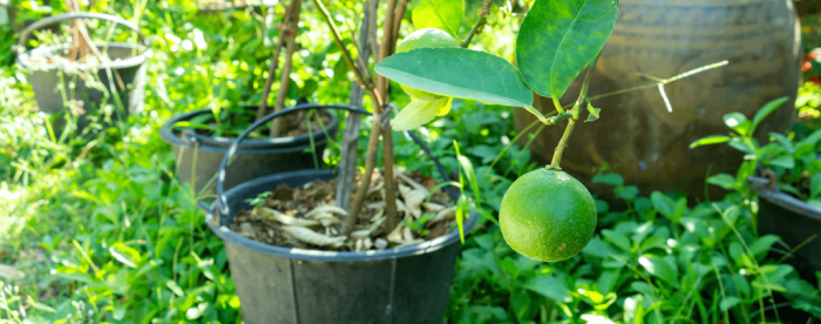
Question: How long is the glossy green leaf at pixel x=459, y=75 from one end to the other?
Answer: 0.082m

Question: Please tell me how long the pot rim at pixel x=327, y=254 is.
Answer: 0.312m

Question: the green lime fruit at pixel x=548, y=215 how wide
Answer: 0.049m

